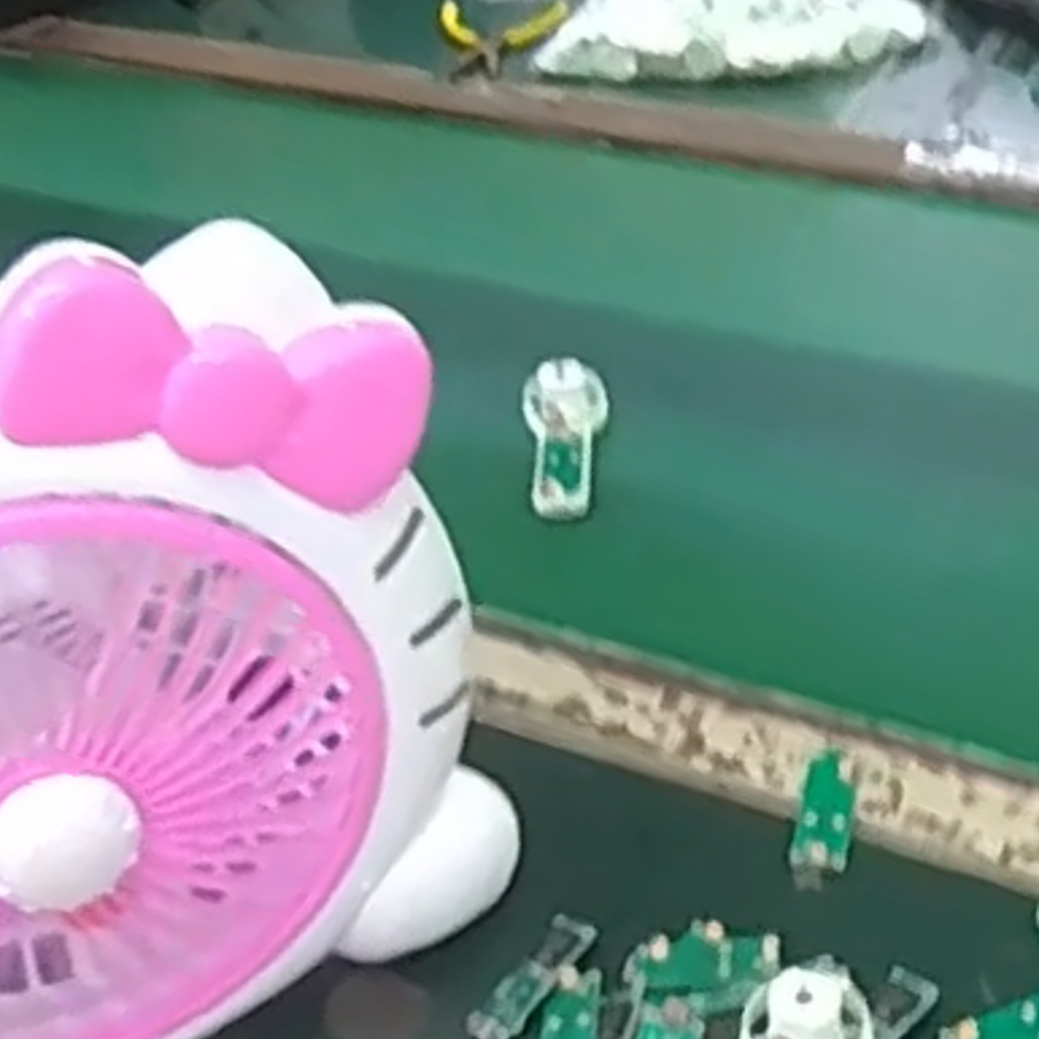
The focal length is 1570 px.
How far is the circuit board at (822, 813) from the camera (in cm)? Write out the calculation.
Endpoints: (836, 748), (815, 879)
Physical span ≈ 4.8 cm
Span in pixels = sqrt((836 - 815)^2 + (879 - 748)^2) = 133 px
Depth = focal length * physical span / span in pixels = 1570 * 4.8 / 133 = 56.7 cm
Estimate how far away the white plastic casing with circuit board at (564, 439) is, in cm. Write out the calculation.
Endpoints: (564, 356), (564, 523)
Physical span ≈ 7.9 cm
Span in pixels = 523 - 356 = 167 px
Depth = focal length * physical span / span in pixels = 1570 * 7.9 / 167 = 74.3 cm
